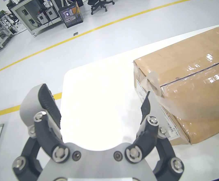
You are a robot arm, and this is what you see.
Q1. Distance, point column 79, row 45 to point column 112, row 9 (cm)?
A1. Looks like 142.4 centimetres.

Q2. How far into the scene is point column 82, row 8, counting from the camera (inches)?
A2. The depth is 114.4 inches.

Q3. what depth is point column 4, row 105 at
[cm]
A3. I'd say 140.5 centimetres.

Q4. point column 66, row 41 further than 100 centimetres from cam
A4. yep

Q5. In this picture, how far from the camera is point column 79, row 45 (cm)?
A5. 182.7 centimetres.

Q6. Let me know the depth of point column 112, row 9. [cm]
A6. Around 233.8 centimetres.

